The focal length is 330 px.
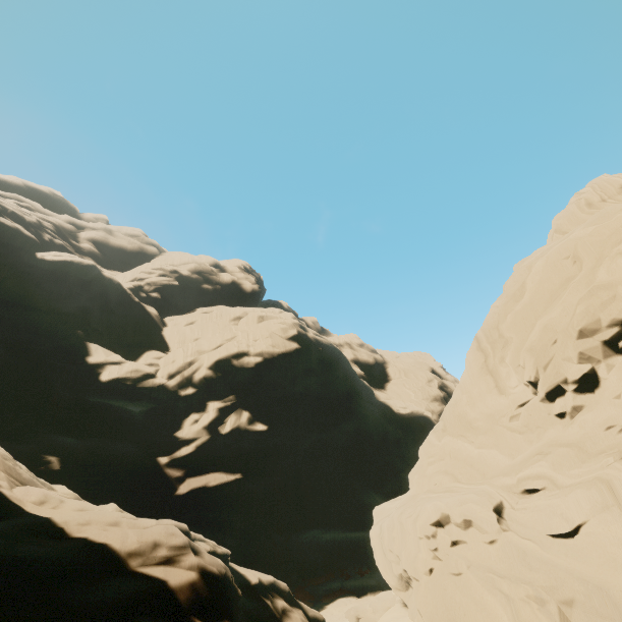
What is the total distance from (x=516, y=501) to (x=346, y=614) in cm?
1724

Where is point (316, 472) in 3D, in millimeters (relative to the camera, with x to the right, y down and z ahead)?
(716, 22404, 45150)

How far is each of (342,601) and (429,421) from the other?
4077 cm

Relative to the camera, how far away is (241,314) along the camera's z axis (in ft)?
185

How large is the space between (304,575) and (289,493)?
8789 millimetres

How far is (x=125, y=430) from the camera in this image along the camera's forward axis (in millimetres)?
38681

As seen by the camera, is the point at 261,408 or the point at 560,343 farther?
the point at 261,408

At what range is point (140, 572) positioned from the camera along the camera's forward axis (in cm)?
701

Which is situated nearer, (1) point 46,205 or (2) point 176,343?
(2) point 176,343

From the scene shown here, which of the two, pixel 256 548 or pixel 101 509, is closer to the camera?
pixel 101 509

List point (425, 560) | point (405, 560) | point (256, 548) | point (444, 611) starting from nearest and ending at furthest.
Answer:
point (444, 611) → point (425, 560) → point (405, 560) → point (256, 548)

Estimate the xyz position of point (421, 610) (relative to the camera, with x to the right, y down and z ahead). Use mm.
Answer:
(5412, 14601, 15932)

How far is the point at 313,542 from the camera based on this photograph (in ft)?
138

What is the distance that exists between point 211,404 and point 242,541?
15.6 metres

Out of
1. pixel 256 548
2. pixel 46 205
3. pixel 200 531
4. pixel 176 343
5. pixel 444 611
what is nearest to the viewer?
pixel 444 611

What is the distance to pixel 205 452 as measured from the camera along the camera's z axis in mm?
39723

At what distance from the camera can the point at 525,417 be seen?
19.7 meters

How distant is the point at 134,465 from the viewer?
33537 mm

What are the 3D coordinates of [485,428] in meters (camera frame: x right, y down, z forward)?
(11.34, 7.64, 21.16)

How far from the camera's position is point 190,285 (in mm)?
66228

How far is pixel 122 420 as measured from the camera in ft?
129

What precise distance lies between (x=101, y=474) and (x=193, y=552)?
3021 cm

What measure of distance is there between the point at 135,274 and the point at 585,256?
64067 mm
